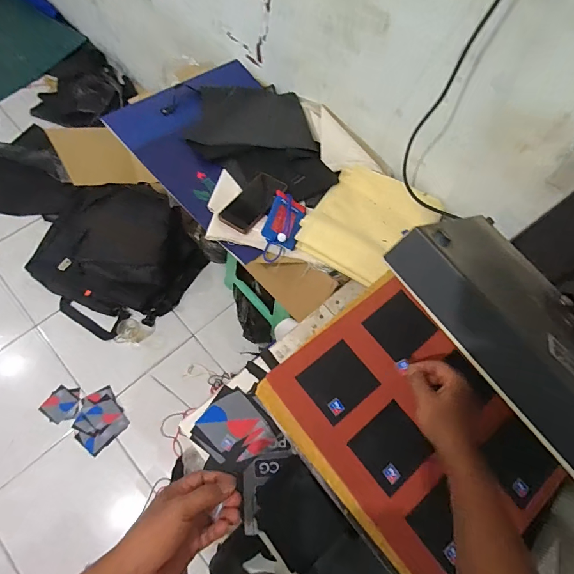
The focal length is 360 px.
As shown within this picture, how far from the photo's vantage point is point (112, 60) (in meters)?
1.734

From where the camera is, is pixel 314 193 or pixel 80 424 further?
pixel 80 424

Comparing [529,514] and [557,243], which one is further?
[557,243]

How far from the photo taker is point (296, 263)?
2.495ft

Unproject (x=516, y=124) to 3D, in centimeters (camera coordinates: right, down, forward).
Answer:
(38.4, -27.1, 60.4)

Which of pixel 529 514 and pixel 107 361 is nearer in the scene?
pixel 529 514

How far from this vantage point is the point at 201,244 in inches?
52.78

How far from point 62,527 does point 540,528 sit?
4.175ft

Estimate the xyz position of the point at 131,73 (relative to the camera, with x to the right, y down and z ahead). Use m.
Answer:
(-0.733, -1.006, 1.723)

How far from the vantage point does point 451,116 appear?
677mm

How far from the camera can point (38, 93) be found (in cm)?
169.1

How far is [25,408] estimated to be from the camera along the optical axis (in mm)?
1189

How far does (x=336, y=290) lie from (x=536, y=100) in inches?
17.92

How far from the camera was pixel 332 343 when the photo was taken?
56.2cm

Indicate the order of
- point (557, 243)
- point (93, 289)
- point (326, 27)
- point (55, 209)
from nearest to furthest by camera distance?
point (557, 243), point (326, 27), point (93, 289), point (55, 209)

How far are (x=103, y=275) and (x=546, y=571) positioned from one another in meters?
1.444

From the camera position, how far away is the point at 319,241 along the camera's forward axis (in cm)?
76.1

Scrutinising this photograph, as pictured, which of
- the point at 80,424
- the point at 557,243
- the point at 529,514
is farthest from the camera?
the point at 80,424

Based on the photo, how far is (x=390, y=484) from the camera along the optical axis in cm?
48.9

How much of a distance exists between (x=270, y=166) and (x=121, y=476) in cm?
107.8

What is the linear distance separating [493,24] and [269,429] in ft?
2.436

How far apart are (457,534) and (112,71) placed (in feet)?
7.436

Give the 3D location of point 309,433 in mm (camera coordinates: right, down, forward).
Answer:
(33, 214, 514)
